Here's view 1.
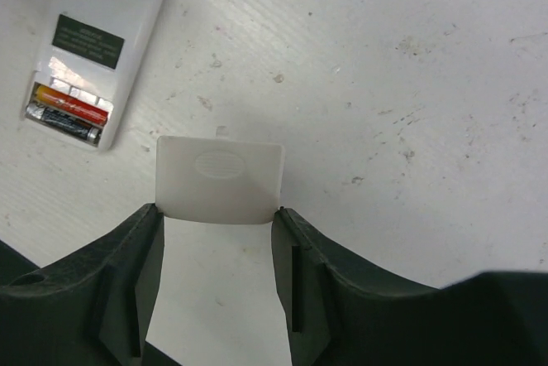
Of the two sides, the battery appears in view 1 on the left.
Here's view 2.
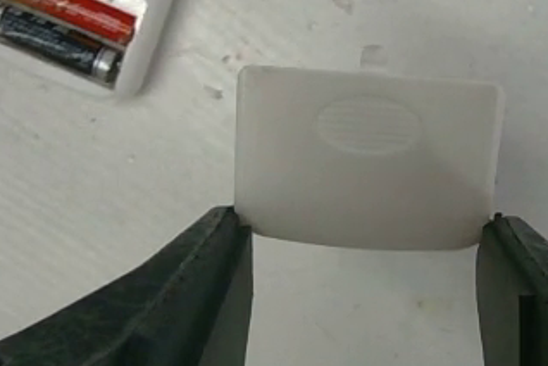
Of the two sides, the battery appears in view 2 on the left.
